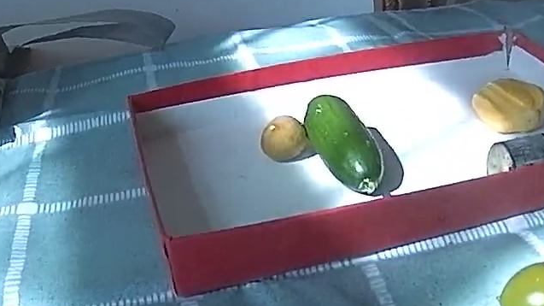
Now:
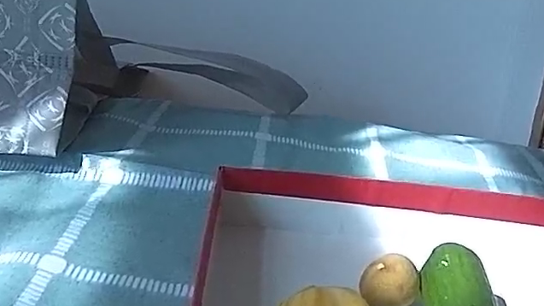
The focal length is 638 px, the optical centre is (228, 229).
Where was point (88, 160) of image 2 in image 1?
[19, 129]
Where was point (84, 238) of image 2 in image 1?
[42, 183]
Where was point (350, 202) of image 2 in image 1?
[235, 92]
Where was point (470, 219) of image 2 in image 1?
[334, 77]
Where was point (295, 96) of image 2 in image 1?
[165, 28]
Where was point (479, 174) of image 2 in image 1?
[334, 45]
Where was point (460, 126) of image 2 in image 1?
[310, 12]
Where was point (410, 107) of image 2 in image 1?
[264, 9]
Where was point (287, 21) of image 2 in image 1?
out of view
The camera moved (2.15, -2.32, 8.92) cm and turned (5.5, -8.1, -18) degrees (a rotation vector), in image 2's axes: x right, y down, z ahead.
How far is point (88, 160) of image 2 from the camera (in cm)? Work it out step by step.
In image 1: (19, 129)
Lens distortion: too large to triangulate
Depth ≈ 40.7 cm
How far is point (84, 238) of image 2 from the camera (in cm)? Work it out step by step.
In image 1: (42, 183)
Lens distortion: too large to triangulate
Depth ≈ 33.6 cm
